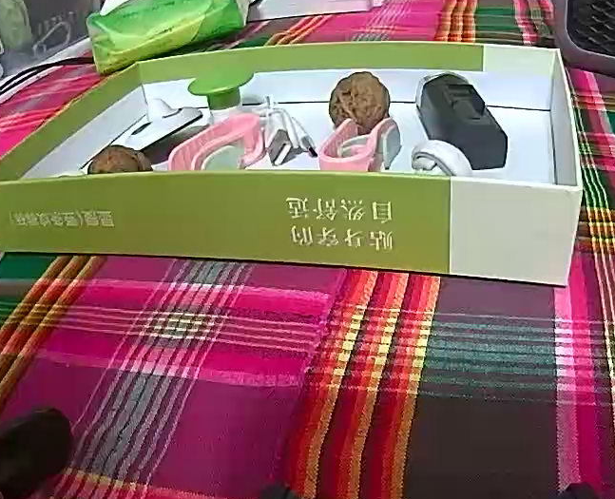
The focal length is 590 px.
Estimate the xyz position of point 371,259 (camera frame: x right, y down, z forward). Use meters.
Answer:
(0.020, 0.003, 0.185)

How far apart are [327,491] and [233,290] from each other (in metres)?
0.085

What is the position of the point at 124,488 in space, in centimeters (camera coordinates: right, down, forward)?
(-4.9, 5.8, 13.6)

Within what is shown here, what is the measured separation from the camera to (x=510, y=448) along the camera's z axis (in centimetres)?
12.6

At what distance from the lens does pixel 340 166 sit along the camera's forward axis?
0.710ft

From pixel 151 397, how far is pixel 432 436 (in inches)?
3.15

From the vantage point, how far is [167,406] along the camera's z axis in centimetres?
15.6

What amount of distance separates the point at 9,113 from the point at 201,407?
407 millimetres

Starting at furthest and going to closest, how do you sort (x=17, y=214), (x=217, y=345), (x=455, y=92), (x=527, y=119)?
(x=527, y=119) > (x=455, y=92) > (x=17, y=214) > (x=217, y=345)

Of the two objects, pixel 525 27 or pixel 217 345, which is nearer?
pixel 217 345

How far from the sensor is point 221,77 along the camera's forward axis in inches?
11.35

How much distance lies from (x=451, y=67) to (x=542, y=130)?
5.7 centimetres

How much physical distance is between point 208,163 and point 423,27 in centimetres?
29.0

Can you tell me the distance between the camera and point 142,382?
0.166 m

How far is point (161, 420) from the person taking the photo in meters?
0.152

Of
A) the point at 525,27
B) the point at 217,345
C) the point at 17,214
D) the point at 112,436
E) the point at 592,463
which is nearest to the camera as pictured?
the point at 592,463

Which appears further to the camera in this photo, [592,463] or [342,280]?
[342,280]

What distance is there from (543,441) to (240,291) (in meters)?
0.108

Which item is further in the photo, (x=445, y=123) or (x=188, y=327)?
(x=445, y=123)

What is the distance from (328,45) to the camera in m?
0.296

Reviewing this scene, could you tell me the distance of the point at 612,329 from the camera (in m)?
0.153

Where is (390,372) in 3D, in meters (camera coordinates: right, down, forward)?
(0.022, 0.033, 0.153)

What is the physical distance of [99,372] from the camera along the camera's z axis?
0.565ft
